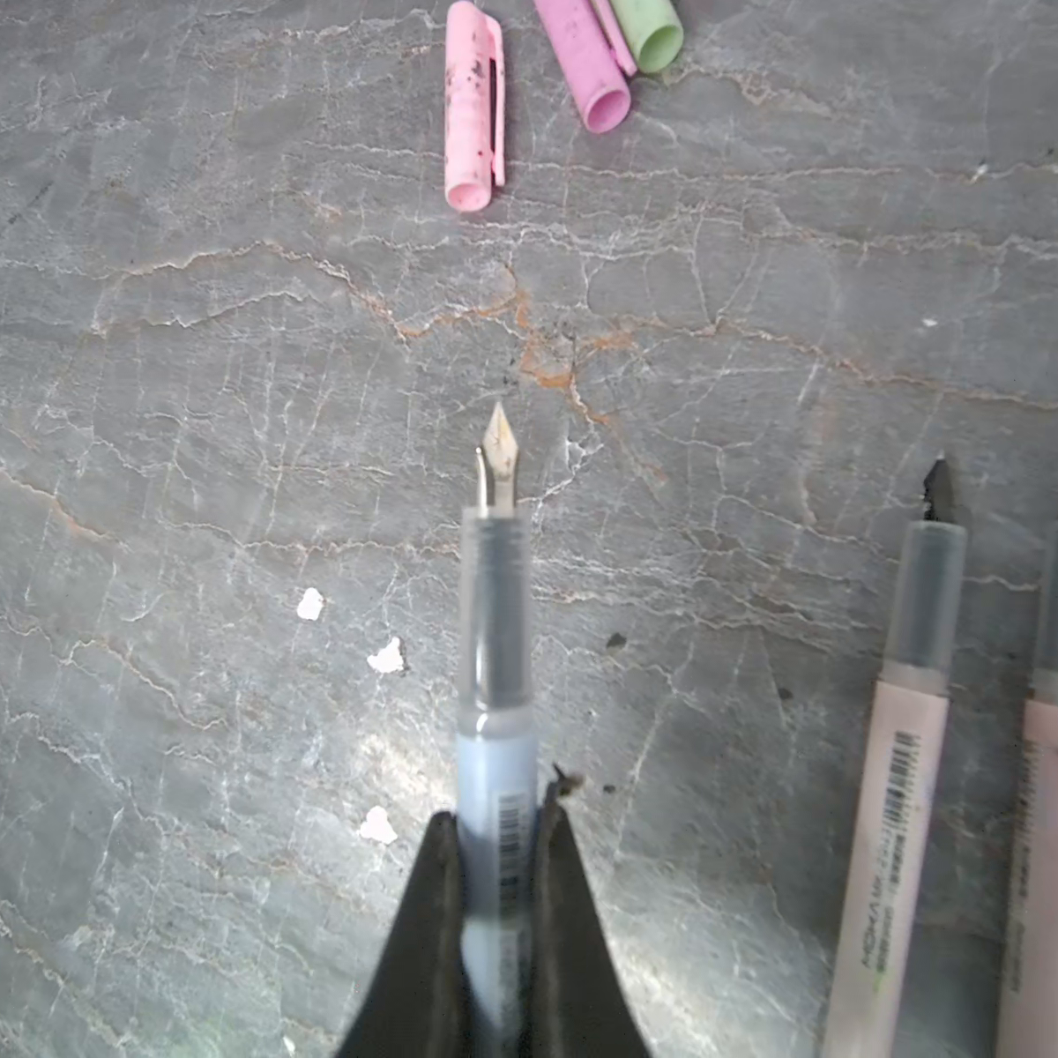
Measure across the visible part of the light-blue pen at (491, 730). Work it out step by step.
Real size ≈ 1.1 cm
Opposite edges: (456, 731), (534, 730)
Apparent size = √((534 - 456)² + (731 - 730)²) = 78 px
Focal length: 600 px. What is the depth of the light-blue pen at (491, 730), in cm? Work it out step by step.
Depth = focal length × real size / apparent size = 600 × 1.1 / 78 = 8.5 cm
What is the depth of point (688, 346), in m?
0.151
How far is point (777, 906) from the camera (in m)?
0.127
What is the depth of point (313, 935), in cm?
16.2
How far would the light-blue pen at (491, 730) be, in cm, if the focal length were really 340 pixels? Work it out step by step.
Depth = focal length × real size / apparent size = 340 × 1.1 / 78 = 4.8 cm
